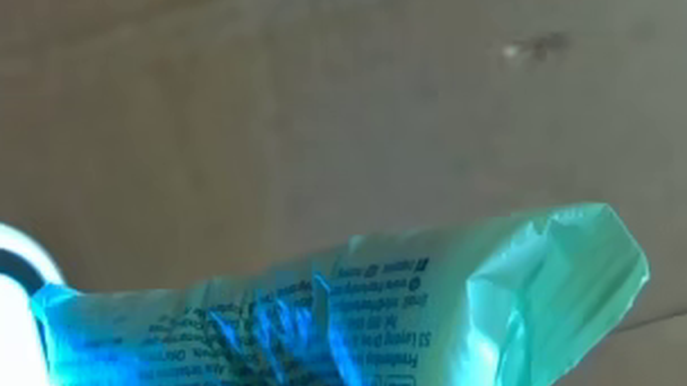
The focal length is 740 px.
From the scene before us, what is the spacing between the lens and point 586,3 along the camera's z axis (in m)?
0.231

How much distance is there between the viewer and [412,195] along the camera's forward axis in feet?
0.805

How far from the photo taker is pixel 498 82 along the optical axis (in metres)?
0.238

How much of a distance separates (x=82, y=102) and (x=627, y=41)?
7.29 inches

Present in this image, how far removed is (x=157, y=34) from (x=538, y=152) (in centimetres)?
13.5

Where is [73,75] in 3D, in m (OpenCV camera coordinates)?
(-0.091, -0.040, 0.263)

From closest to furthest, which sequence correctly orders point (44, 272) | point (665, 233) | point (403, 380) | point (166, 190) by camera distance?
point (403, 380) → point (44, 272) → point (665, 233) → point (166, 190)

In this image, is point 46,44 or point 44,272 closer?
point 44,272

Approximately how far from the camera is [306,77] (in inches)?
9.81

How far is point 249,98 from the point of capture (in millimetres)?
253

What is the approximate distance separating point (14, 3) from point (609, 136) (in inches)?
8.16

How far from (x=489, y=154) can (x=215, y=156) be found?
0.093 meters

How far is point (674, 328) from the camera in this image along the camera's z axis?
0.764ft

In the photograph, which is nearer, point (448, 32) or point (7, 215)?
point (448, 32)

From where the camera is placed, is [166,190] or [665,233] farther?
[166,190]

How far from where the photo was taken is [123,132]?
10.29 inches

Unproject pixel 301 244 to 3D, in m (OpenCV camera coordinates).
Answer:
(-0.013, 0.018, 0.253)

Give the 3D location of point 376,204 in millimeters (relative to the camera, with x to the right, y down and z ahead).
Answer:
(12, 4, 248)

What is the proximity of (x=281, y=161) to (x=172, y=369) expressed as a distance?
0.143 metres

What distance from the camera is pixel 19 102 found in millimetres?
267

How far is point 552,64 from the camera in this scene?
235 mm

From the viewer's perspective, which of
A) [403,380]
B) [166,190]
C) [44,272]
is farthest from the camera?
[166,190]

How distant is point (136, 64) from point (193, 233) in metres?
0.061
